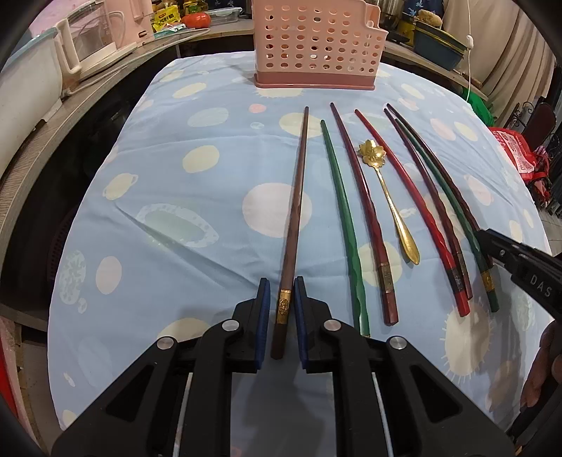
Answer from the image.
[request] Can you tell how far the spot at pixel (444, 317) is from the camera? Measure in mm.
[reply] 112 millimeters
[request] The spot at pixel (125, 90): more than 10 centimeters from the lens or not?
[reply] yes
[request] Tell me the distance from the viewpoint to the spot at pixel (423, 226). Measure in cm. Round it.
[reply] 15 centimeters
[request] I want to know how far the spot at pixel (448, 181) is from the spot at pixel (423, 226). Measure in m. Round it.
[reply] 0.08 meters
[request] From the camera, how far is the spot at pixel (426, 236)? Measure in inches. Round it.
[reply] 6 inches
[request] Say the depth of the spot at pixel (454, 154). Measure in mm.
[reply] 200 millimeters
